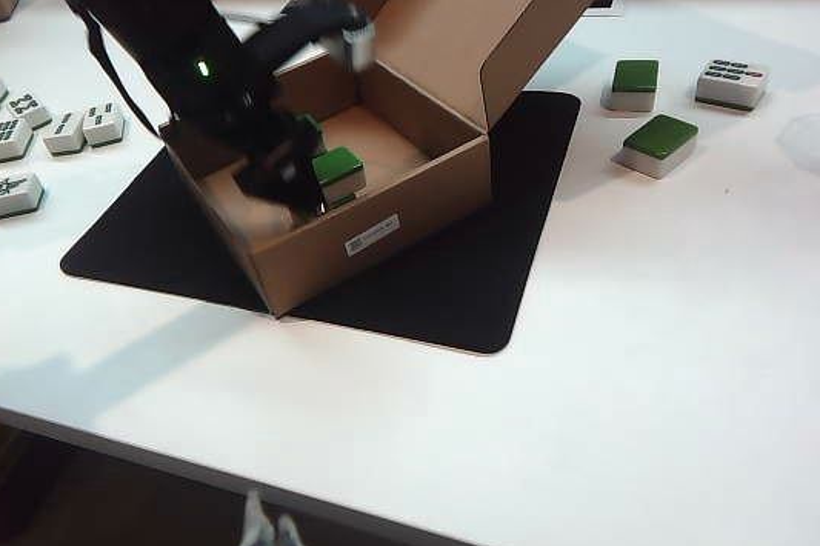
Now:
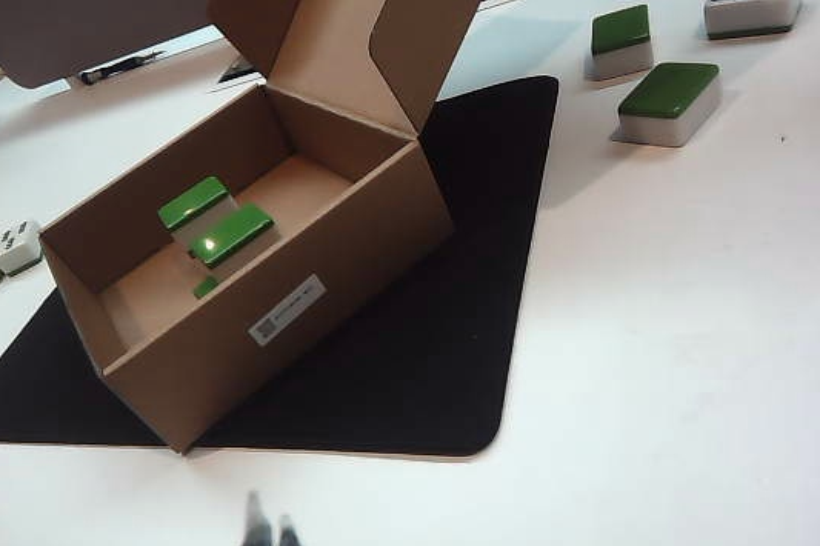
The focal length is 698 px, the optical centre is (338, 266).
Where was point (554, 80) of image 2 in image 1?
[577, 100]
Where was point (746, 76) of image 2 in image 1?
[715, 136]
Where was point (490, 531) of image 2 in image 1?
[497, 398]
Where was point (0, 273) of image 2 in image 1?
[85, 142]
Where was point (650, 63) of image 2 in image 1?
[651, 109]
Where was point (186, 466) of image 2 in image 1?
[280, 327]
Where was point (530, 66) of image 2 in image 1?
[560, 82]
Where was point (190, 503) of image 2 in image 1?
[285, 351]
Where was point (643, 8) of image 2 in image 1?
[655, 63]
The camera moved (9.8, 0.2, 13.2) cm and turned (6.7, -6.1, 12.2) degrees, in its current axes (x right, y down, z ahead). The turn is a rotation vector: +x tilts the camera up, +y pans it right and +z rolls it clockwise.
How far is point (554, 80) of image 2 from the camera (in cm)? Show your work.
Match in image 1: (577, 100)
Lens distortion: small
With the camera's turn undone = (577, 100) rotated by (-6.7, 6.1, -12.2) degrees = (622, 124)
Disparity in x = 622 - 554 = 68 px
Pixels from centre = 622 - 338 = 284 px
Depth = (focal length * move right - pixels from centre * move ahead) / disparity = (698 * 9.8 - 284 * 13.2) / 68 = (6840.4 - 3748.8) / 68 = 3091.6 / 68 = 45.5 cm
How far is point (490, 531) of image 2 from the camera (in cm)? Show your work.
Match in image 1: (497, 398)
Lens distortion: small
With the camera's turn undone = (497, 398) rotated by (-6.7, 6.1, -12.2) degrees = (618, 443)
Disparity in x = 618 - 490 = 128 px
Pixels from centre = 618 - 338 = 280 px
Depth = (focal length * move right - pixels from centre * move ahead) / disparity = (698 * 9.8 - 280 * 13.2) / 128 = (6840.4 - 3696) / 128 = 3144.4 / 128 = 24.6 cm
